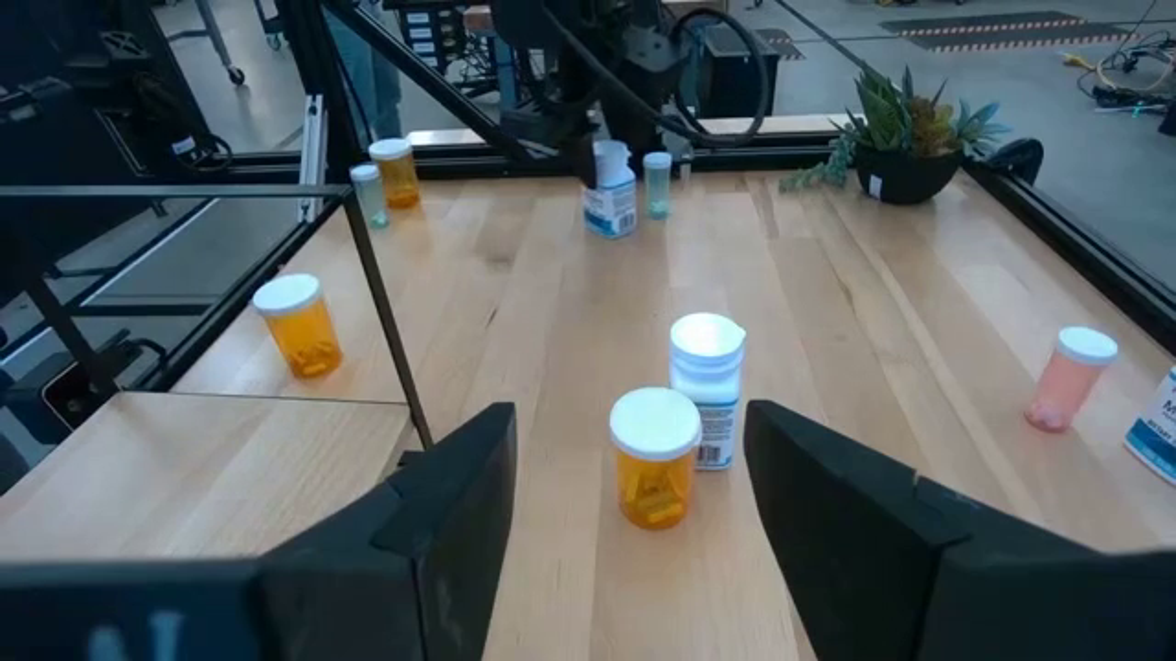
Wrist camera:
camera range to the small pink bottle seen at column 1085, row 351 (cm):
32.2
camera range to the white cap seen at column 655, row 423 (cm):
29.2
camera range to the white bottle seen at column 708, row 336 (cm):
31.7
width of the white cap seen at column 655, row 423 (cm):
4.4
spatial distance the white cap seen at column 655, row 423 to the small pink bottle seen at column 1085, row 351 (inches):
9.6
